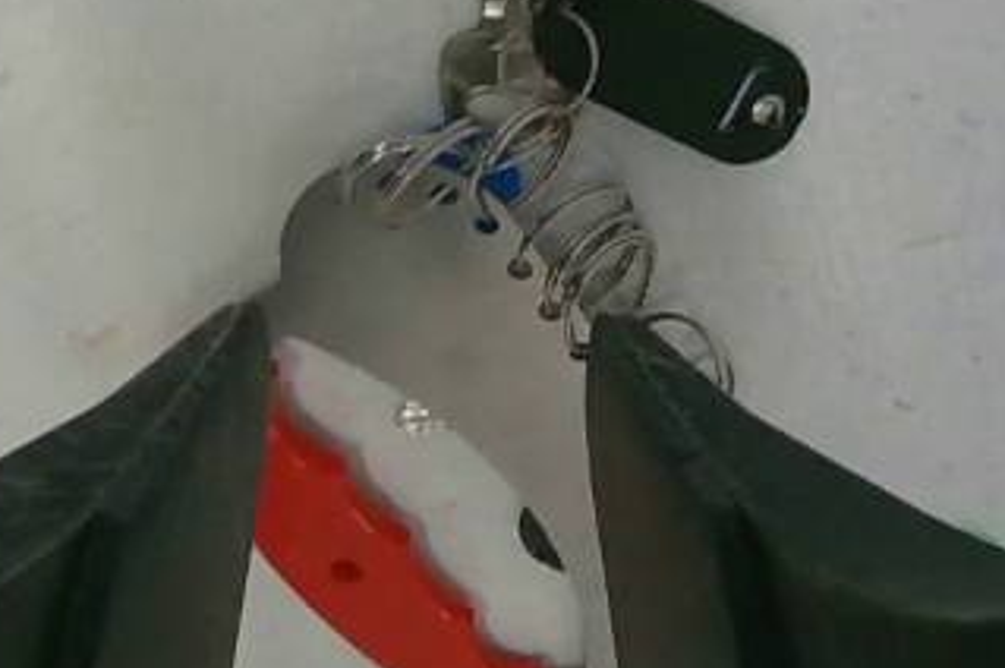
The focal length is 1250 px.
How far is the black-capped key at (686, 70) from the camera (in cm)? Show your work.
True size ≈ 4.8 cm
Edges: (545, 0), (796, 125)
Apparent size = sqrt((796 - 545)^2 + (125 - 0)^2) = 280 px
Depth = focal length * true size / apparent size = 1250 * 4.8 / 280 = 21.4 cm
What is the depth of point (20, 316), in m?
0.23
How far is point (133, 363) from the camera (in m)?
0.24
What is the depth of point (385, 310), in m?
0.23
